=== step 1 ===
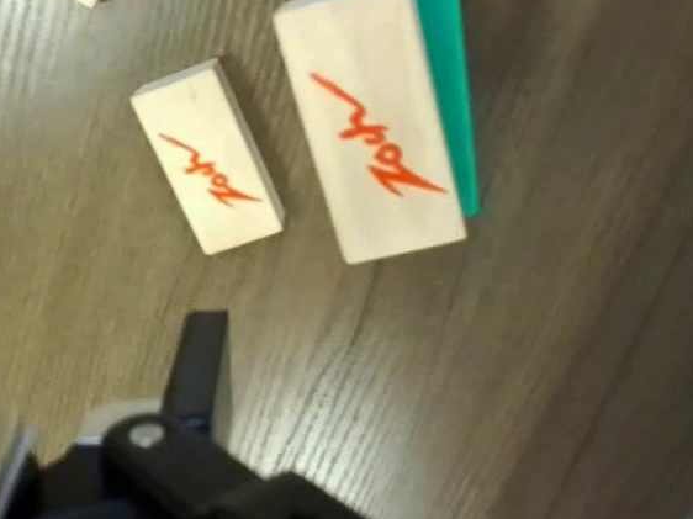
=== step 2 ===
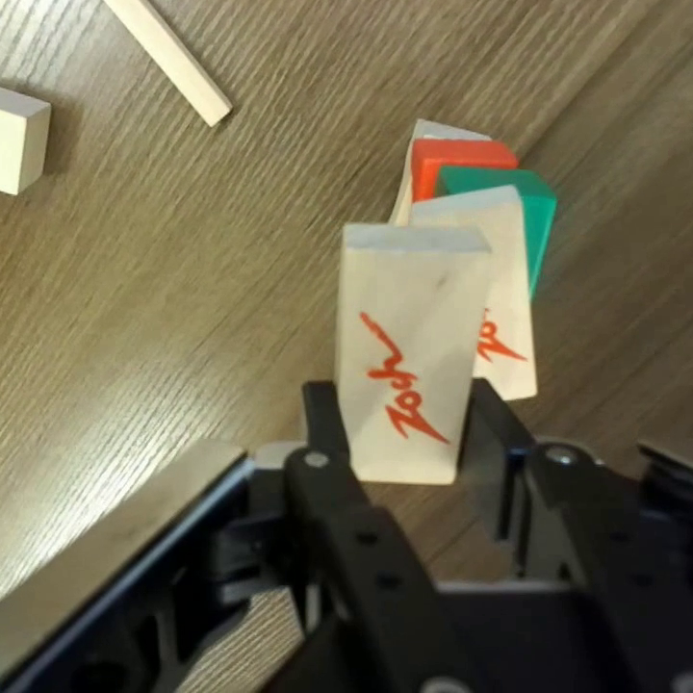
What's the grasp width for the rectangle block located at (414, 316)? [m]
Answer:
0.030
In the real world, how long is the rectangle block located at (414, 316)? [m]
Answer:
0.061
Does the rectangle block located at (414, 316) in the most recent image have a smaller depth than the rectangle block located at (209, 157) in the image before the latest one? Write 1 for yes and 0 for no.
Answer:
1
